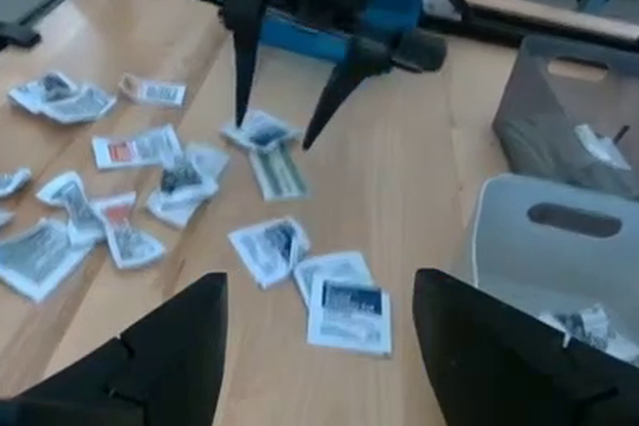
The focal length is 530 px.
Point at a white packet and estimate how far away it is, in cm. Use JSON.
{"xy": [31, 260], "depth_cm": 31.2}
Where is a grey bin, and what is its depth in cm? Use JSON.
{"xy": [571, 247], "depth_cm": 33.0}
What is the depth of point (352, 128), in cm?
47.0
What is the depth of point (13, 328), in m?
0.282
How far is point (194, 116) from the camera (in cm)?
44.7
